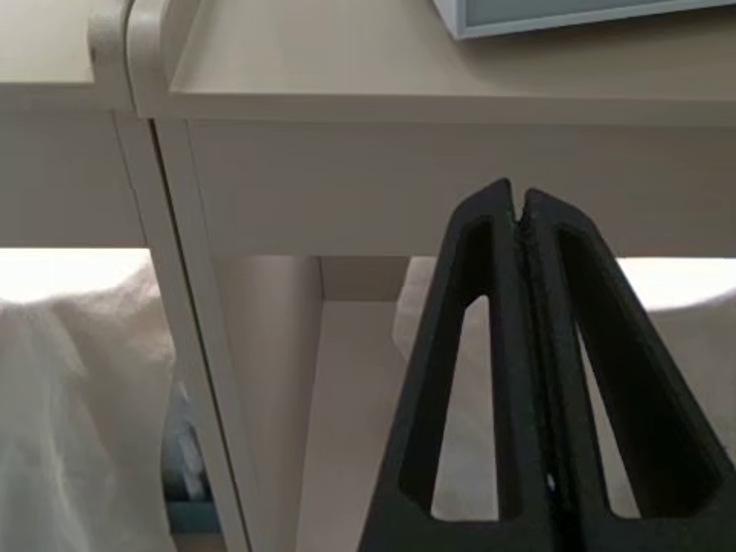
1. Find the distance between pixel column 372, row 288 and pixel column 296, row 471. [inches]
9.4 in
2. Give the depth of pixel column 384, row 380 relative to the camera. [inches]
36.6 in
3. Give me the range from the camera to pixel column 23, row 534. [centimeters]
76.9 cm
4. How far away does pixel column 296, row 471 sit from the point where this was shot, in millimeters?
833 mm
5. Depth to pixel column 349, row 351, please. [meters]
0.963 m
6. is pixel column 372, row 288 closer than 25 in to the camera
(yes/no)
No
